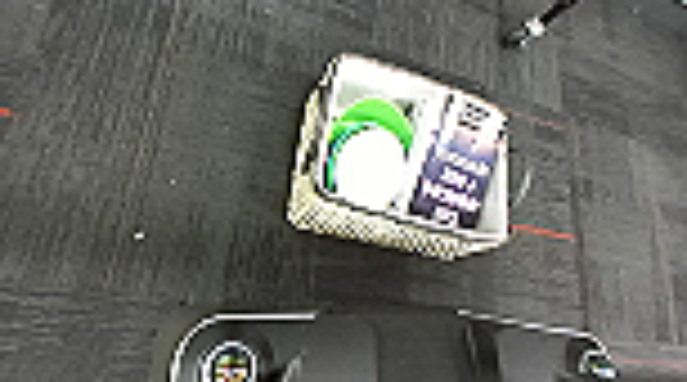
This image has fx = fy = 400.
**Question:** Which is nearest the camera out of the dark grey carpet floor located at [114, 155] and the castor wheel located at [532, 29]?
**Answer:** The dark grey carpet floor

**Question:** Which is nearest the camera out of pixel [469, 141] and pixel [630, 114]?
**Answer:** Pixel [469, 141]

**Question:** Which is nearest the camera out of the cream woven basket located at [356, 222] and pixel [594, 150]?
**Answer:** The cream woven basket located at [356, 222]

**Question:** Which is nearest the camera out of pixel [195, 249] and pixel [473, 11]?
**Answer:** Pixel [195, 249]

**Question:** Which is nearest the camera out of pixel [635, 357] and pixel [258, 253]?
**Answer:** Pixel [258, 253]

